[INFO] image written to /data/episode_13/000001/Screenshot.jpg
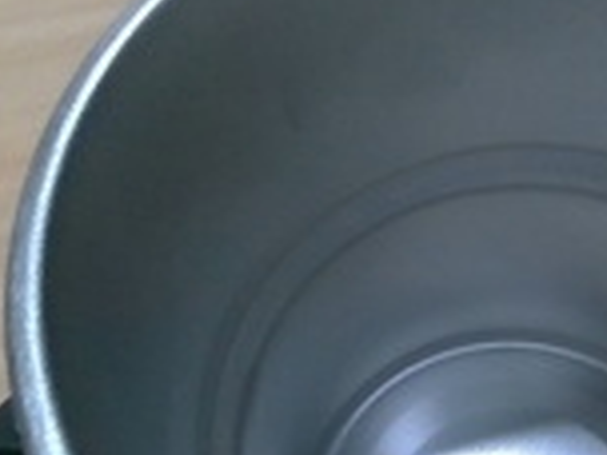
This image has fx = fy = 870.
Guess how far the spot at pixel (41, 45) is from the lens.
8.6 inches
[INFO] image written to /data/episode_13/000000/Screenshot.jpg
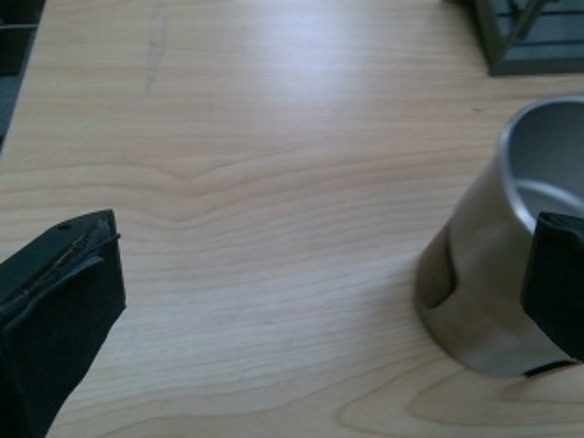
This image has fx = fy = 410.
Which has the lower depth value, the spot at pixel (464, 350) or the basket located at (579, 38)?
the spot at pixel (464, 350)
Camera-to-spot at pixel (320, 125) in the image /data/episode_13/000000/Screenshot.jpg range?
9.2 inches
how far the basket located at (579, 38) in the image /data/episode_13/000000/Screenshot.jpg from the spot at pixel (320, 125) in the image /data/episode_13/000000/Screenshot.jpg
7.4 inches
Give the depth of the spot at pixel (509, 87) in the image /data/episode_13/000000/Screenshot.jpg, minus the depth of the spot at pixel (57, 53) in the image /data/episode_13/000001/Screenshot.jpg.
2.0 inches
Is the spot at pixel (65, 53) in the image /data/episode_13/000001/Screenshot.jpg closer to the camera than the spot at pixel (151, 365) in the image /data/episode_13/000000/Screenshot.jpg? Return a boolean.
false
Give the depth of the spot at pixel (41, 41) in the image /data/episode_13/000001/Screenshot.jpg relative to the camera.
8.6 inches
